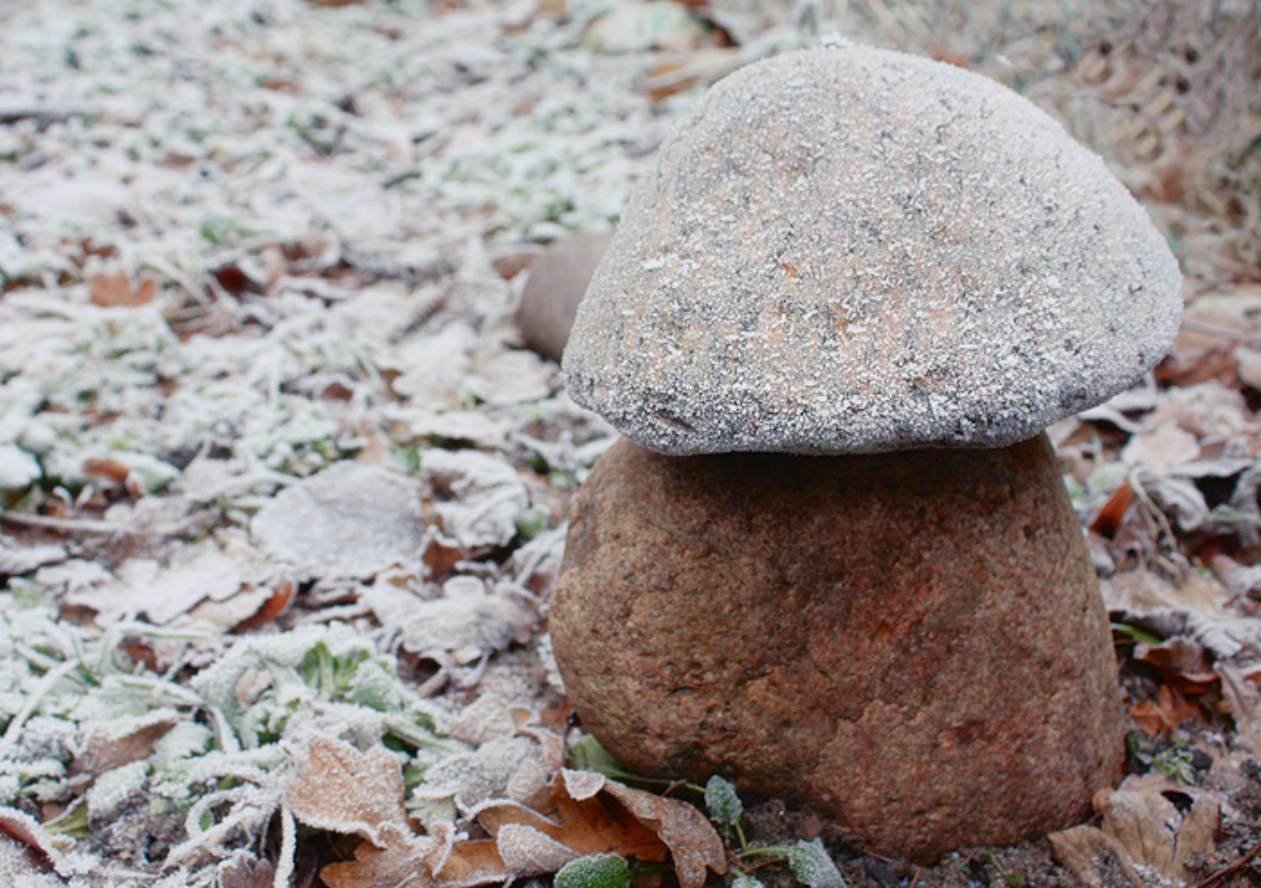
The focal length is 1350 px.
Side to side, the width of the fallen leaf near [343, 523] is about 60 mm.
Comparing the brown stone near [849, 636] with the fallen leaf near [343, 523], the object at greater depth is the fallen leaf.
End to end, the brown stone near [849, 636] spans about 209 mm.
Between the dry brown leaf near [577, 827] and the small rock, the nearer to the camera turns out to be the dry brown leaf.
